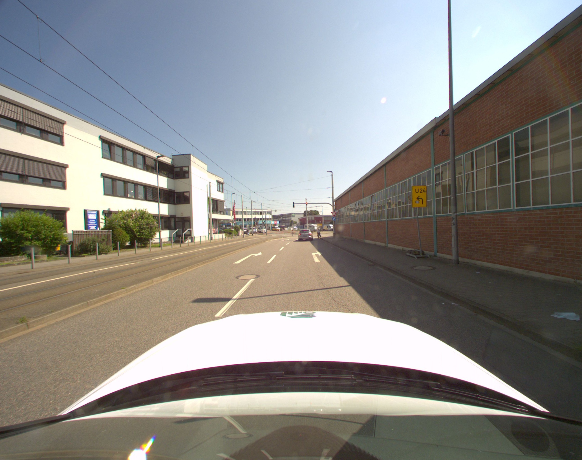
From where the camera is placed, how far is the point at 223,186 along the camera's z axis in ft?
138

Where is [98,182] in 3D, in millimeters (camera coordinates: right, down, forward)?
(-18098, -4176, 20023)

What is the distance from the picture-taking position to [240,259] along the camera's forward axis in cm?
1163

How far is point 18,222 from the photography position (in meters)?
12.3

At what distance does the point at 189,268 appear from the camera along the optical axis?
8.84m

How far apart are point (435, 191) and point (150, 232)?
22.7 metres

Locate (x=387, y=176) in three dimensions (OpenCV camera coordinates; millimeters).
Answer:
(5803, -3236, 13653)

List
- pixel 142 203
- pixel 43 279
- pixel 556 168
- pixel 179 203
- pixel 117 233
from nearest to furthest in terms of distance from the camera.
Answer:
pixel 556 168 → pixel 43 279 → pixel 117 233 → pixel 142 203 → pixel 179 203

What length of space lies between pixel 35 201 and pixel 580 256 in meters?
26.9

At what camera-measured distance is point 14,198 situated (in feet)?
47.8

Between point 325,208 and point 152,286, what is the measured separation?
28.4 metres

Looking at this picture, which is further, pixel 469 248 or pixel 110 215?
pixel 110 215

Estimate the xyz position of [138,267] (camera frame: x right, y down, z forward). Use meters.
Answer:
(-6.52, 1.61, 9.05)

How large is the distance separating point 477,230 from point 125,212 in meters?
25.6

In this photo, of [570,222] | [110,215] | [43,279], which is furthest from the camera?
[110,215]

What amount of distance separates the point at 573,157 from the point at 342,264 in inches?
266

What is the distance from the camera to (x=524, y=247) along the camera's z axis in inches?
214

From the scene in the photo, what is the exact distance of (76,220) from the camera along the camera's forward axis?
59.4 ft

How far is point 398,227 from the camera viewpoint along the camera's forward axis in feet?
40.7

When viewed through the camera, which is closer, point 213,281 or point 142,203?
point 213,281

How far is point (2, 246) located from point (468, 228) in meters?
23.5

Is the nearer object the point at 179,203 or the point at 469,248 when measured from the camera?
the point at 469,248

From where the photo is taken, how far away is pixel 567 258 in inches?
181
